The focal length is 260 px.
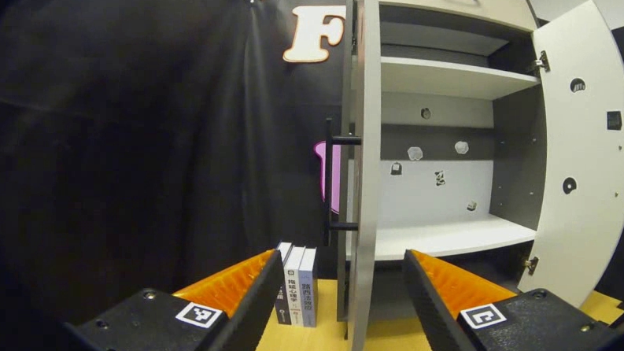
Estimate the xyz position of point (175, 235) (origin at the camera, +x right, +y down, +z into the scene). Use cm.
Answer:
(-36.4, 19.1, 58.6)

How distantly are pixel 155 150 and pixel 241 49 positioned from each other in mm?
547

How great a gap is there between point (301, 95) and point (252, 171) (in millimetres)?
334

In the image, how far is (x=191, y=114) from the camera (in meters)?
0.643

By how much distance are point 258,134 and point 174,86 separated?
0.352 m

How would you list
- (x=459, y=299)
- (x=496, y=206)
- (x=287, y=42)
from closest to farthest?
(x=459, y=299) < (x=496, y=206) < (x=287, y=42)

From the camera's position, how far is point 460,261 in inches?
26.30

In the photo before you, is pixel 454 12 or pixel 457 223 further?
pixel 457 223

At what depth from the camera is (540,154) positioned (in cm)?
39.8

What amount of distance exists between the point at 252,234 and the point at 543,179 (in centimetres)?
92.0

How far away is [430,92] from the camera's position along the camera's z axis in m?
0.572

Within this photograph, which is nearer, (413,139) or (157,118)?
(157,118)

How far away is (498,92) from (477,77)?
17.1cm

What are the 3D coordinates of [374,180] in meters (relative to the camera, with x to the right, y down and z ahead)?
(0.050, 0.005, 0.200)

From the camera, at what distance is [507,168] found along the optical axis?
0.549m

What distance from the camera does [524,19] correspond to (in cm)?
30.1

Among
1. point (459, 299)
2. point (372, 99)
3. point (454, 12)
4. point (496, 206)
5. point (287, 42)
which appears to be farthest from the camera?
point (287, 42)

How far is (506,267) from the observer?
1.702 ft

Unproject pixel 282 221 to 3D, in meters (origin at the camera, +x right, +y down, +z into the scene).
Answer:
(-0.108, 0.187, 0.879)

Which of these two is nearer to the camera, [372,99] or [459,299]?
[459,299]

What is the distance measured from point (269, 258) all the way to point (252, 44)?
34.45 inches

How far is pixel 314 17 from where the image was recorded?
74.2 centimetres

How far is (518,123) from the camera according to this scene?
0.474 m
